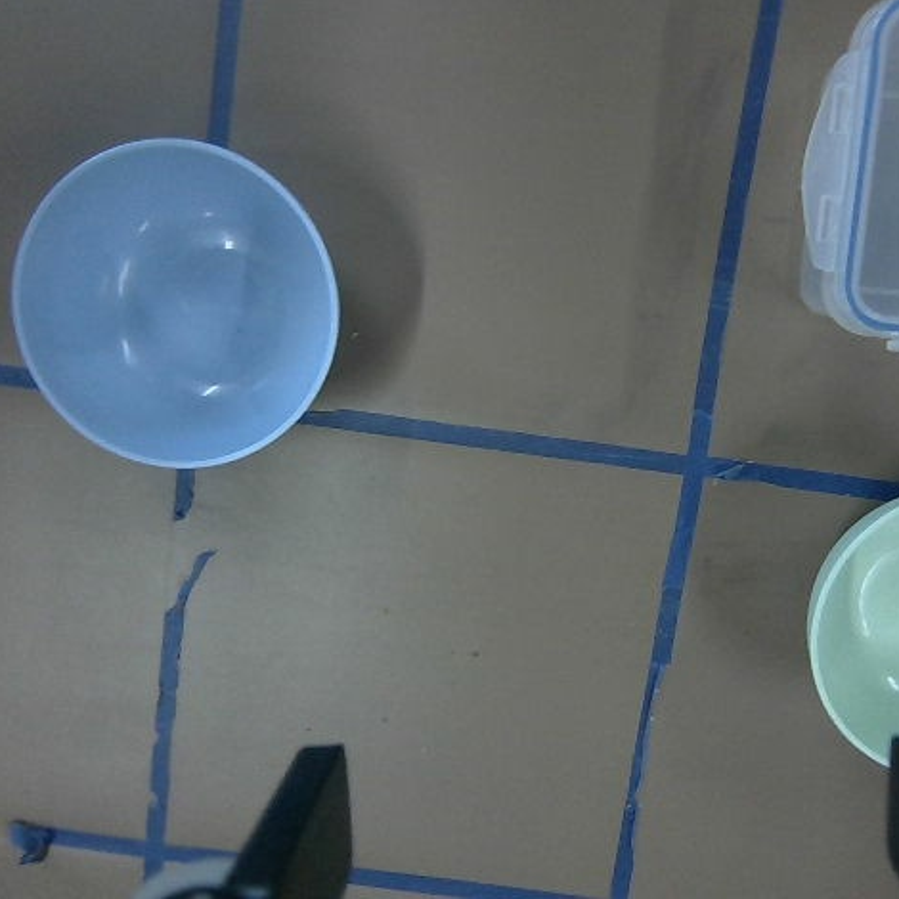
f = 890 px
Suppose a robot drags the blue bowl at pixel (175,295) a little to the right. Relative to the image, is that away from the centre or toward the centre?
toward the centre
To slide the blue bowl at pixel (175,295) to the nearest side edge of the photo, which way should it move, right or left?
left
